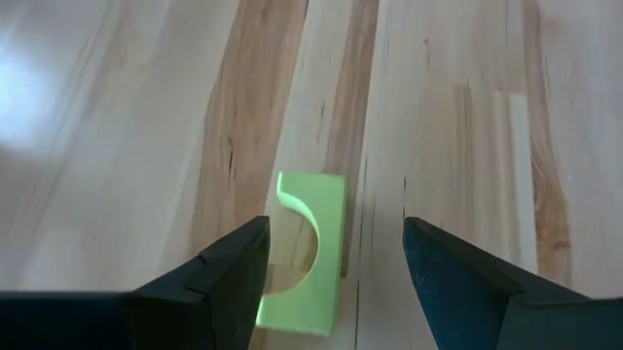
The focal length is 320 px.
1. Left or right: where is the light green arched block relative to the jaws?
left
2. Going by the picture from the wrist, should the gripper shift up or shift down to point at the light green arched block?
down
